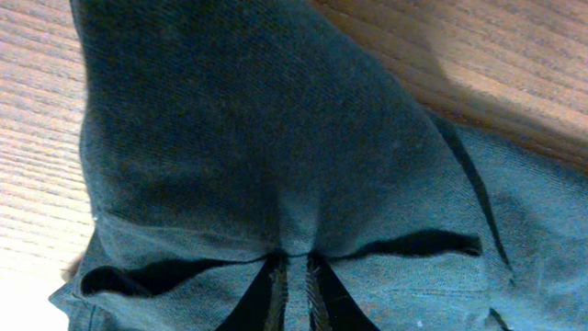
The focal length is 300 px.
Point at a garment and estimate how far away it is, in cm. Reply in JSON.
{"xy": [307, 210], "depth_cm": 9.0}
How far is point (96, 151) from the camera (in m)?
0.073
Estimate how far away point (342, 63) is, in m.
0.071
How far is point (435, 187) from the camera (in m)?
0.086
